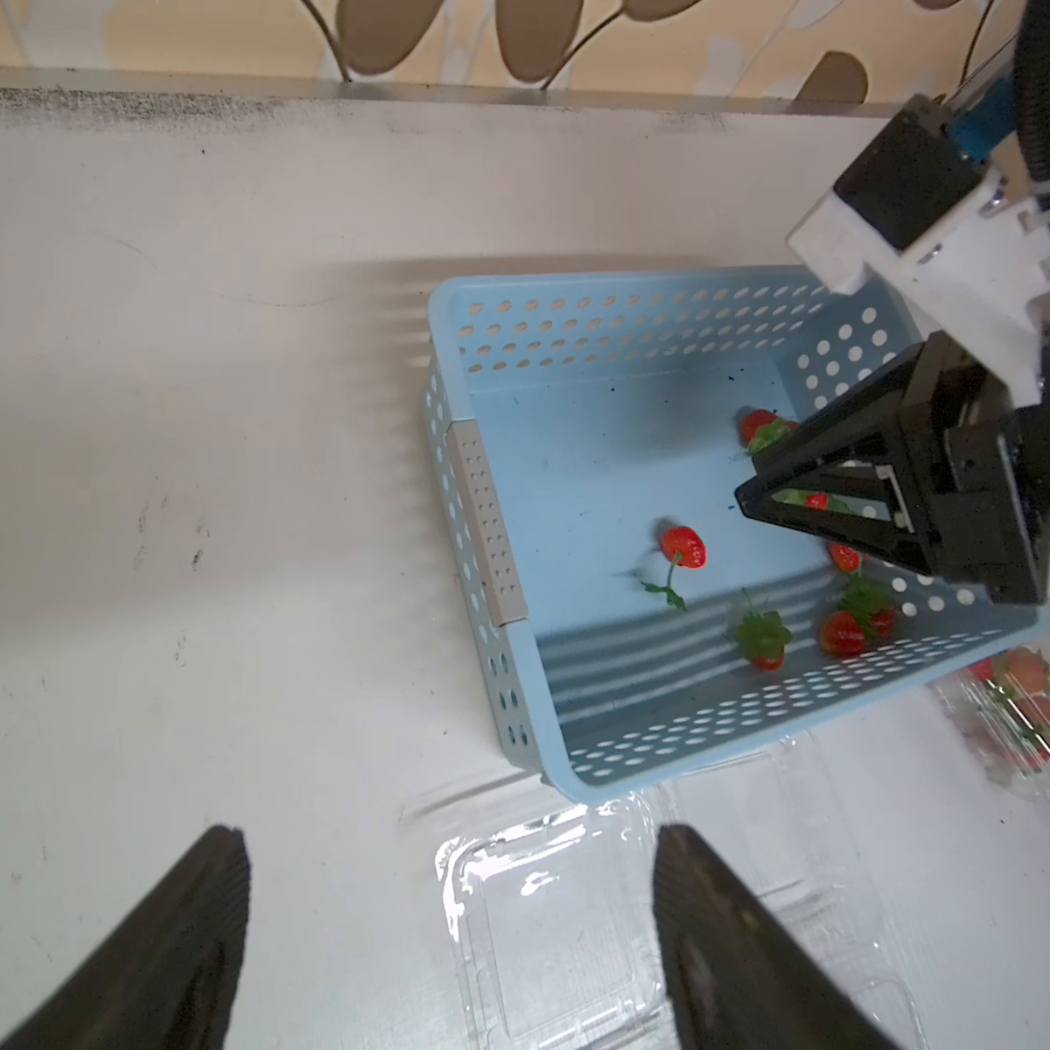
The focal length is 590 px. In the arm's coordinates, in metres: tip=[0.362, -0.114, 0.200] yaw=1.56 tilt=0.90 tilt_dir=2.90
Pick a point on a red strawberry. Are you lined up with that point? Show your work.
Red strawberry: pixel (843, 640)
Spot straight below the gripper: (336, 808)
Error right in the image ≈ 0.282 m
Error up in the image ≈ 0.081 m
Image right, in the arm's axes = (cos(yaw), sin(yaw)) = (cos(1.56), sin(1.56)) = (0.011, 1.000)
Image up, in the arm's axes = (-sin(yaw), cos(yaw)) = (-1.000, 0.011)
Move = error right × image right + error up × image up = 0.282 × (0.011, 1.000) + 0.081 × (-1.000, 0.011) = (-0.078, 0.283) m
Goal = tip + move = (0.362, -0.114) + (-0.078, 0.283) = (0.284, 0.169) m
Length of the move = √((-0.078)² + 0.283²) = 0.294 m
Lined up (within 0.02 m)? 0.294 ≥ 0.02, so no
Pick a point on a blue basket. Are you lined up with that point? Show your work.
Blue basket: pixel (598, 377)
Spot straight below the gripper: (336, 808)
Error right in the image ≈ 0.144 m
Error up in the image ≈ 0.231 m
Image right, in the arm's axes = (cos(yaw), sin(yaw)) = (cos(1.56), sin(1.56)) = (0.011, 1.000)
Image up, in the arm's axes = (-sin(yaw), cos(yaw)) = (-1.000, 0.011)
Move = error right × image right + error up × image up = 0.144 × (0.011, 1.000) + 0.231 × (-1.000, 0.011) = (-0.229, 0.147) m
Goal = tip + move = (0.362, -0.114) + (-0.229, 0.147) = (0.133, 0.033) m
Length of the move = √((-0.229)² + 0.147²) = 0.272 m
Lined up (within 0.02 m)? 0.272 ≥ 0.02, so no
